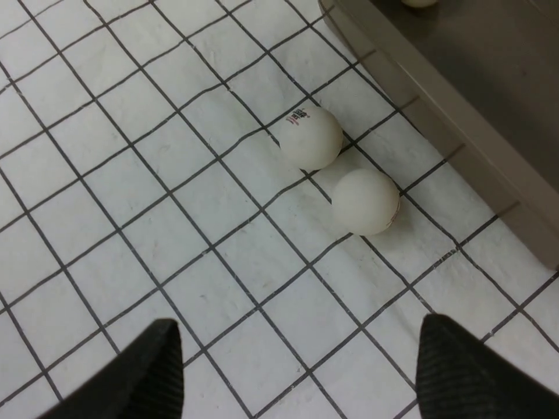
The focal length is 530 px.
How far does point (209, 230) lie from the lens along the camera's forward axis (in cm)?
33.4

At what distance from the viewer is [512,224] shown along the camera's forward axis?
1.032 feet

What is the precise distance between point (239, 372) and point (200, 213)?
102mm

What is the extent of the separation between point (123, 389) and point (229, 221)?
0.825 ft

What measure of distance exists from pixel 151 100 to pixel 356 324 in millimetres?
209

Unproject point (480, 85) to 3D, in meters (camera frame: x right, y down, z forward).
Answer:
(0.137, -0.085, 0.363)

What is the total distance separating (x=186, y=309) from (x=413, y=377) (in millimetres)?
136

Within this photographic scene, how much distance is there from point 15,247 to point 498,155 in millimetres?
287

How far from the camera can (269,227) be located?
33.2cm

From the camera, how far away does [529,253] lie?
1.039 ft

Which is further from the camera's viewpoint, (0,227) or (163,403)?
(0,227)

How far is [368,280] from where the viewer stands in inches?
12.40

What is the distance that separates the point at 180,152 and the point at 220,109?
0.04 meters

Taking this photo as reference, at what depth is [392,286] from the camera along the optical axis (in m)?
0.31

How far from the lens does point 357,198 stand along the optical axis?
0.996ft

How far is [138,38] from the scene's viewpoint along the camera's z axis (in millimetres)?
397

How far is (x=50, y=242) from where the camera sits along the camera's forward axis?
0.34m

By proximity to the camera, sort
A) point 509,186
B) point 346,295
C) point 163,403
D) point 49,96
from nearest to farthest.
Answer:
1. point 163,403
2. point 509,186
3. point 346,295
4. point 49,96

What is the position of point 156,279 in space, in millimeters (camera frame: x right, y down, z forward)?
(-75, 43, 323)

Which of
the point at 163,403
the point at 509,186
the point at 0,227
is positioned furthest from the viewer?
the point at 0,227

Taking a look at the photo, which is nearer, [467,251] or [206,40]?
[467,251]

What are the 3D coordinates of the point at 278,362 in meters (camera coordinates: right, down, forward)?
(-0.001, 0.087, 0.299)
